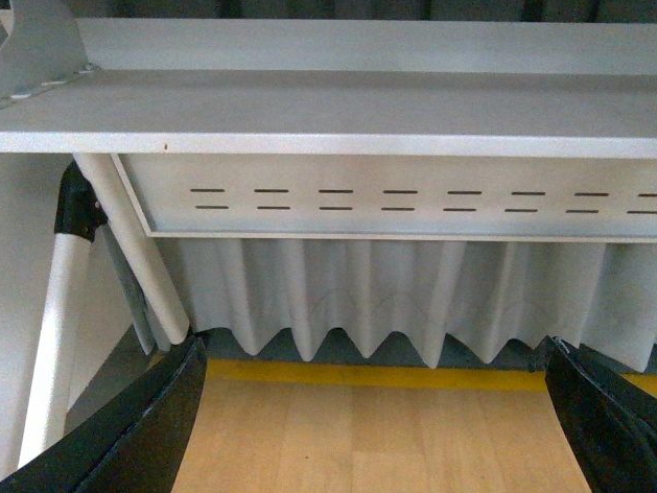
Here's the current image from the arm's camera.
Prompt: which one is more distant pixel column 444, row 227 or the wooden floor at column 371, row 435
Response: The wooden floor at column 371, row 435

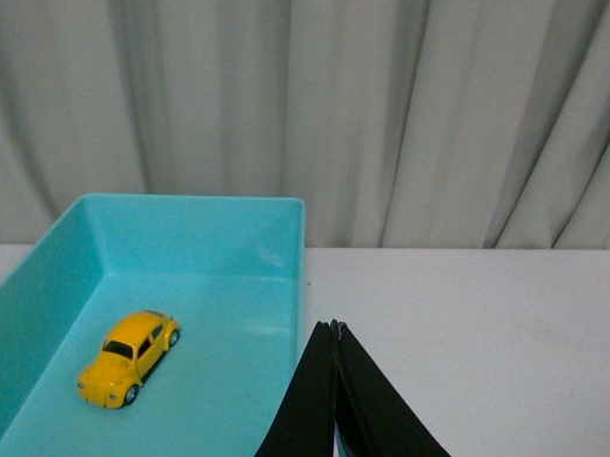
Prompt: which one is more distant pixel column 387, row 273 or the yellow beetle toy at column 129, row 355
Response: Pixel column 387, row 273

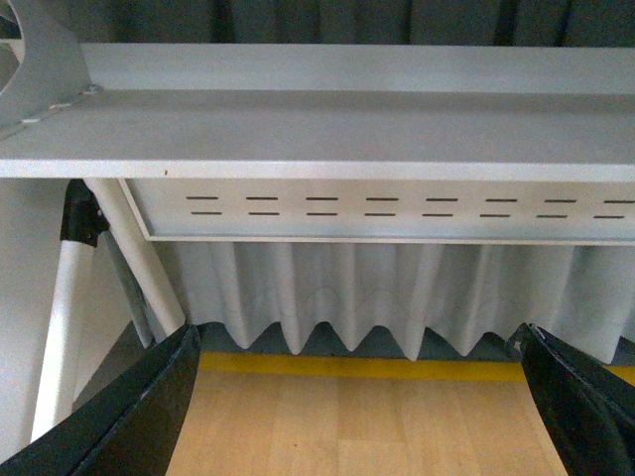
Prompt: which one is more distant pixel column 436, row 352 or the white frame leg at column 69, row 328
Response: Pixel column 436, row 352

